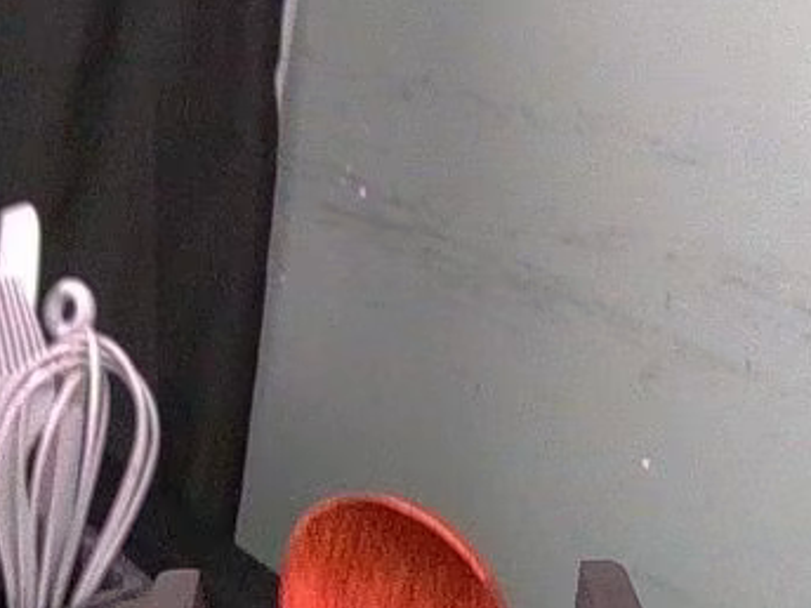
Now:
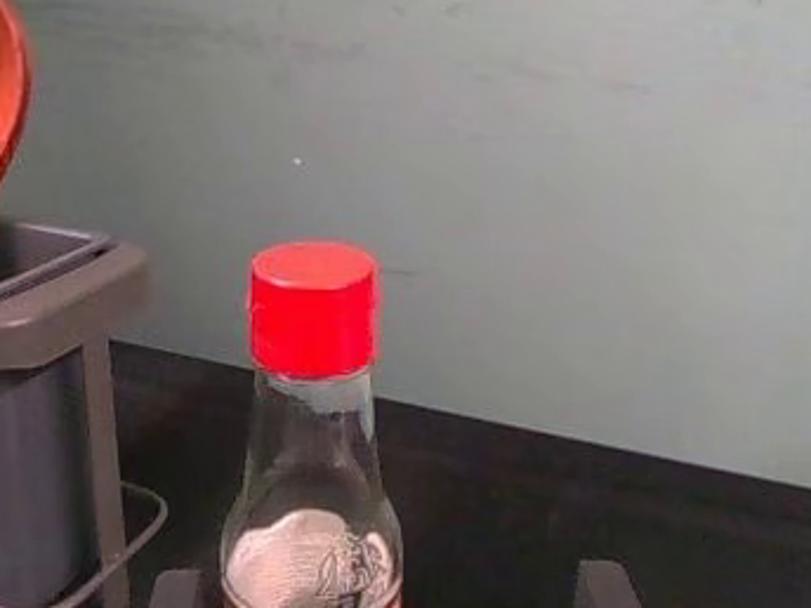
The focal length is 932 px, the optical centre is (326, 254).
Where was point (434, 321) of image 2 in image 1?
out of view
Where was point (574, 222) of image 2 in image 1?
out of view
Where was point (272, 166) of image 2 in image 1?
[615, 459]
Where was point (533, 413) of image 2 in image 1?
out of view
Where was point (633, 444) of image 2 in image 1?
out of view
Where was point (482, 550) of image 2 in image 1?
out of view
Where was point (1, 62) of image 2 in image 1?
out of view
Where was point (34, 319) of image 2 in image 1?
out of view
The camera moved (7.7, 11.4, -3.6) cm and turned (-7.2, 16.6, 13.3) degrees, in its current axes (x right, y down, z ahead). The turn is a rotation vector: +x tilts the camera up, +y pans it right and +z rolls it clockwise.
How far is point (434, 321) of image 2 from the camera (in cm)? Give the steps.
Same point in image 1: out of view, so can't triangulate
Depth ≈ 81.5 cm
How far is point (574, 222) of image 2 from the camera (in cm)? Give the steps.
Same point in image 1: out of view, so can't triangulate
Depth ≈ 73.9 cm
